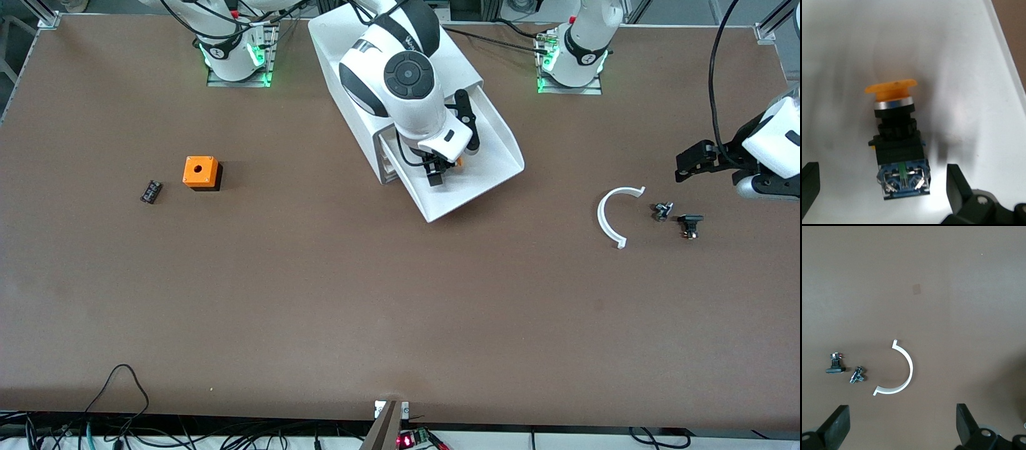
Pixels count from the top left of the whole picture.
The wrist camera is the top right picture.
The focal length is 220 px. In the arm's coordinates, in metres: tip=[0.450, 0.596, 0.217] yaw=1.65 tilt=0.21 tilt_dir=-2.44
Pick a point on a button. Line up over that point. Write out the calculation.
Button: at (895, 129)
Going straight down, the gripper lands at: (885, 169)
Gap right in the picture: about 0.011 m
Gap up in the picture: about 0.032 m
Picture right, in the arm's axes = (cos(yaw), sin(yaw)) = (cos(1.65), sin(1.65)) = (-0.079, 0.997)
Picture up, in the arm's axes = (-sin(yaw), cos(yaw)) = (-0.997, -0.079)
Move = gap right * picture right + gap up * picture up = 0.011 * (-0.079, 0.997) + 0.032 * (-0.997, -0.079) = (-0.033, 0.008) m
New position = tip + move = (0.450, 0.596) + (-0.033, 0.008) = (0.417, 0.604) m
Length of the move = sqrt((-0.033)^2 + 0.008^2) = 0.034 m
Lined up to begin with (within 0.02 m)? 0.034 >= 0.02, so no
